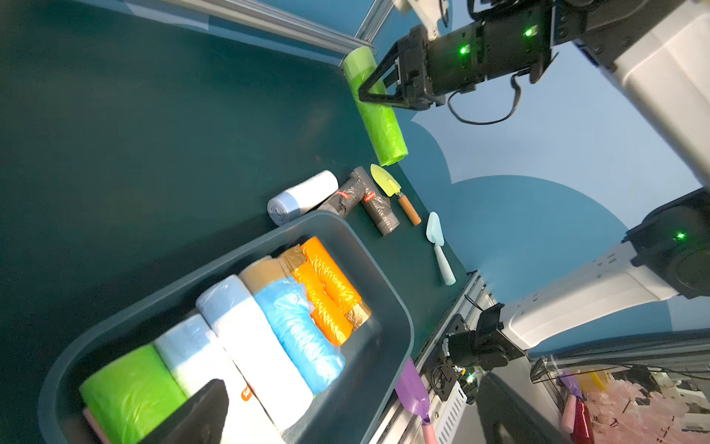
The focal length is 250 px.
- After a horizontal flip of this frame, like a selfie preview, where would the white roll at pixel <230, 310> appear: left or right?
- right
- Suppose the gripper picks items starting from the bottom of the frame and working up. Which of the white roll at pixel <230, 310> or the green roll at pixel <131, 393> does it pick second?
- the white roll
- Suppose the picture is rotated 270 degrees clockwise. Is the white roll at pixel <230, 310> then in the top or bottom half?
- bottom
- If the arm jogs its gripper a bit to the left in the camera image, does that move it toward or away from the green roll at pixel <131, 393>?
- toward
